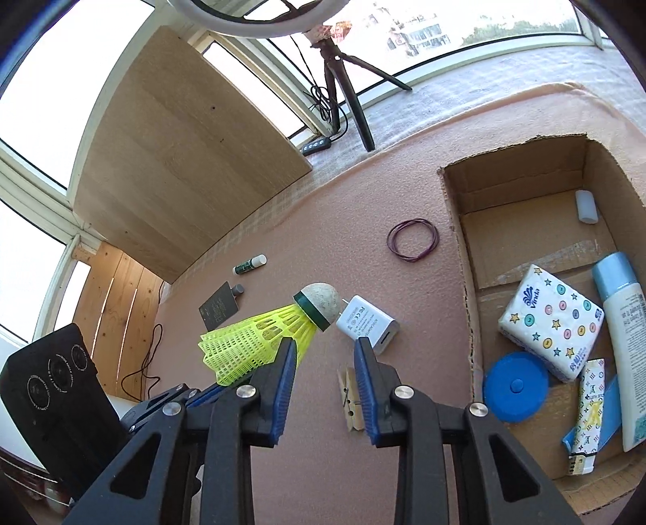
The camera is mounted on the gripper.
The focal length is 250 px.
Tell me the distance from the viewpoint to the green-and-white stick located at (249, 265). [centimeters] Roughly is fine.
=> Maybe 38cm.
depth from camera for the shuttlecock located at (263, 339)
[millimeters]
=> It's roughly 121mm from the lens.
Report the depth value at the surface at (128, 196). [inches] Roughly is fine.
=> Around 16in.
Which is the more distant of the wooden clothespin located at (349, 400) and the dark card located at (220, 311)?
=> That would be the dark card.
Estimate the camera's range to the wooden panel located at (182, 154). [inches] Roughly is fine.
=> I'd estimate 14in.
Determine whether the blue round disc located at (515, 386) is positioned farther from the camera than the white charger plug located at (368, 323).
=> no
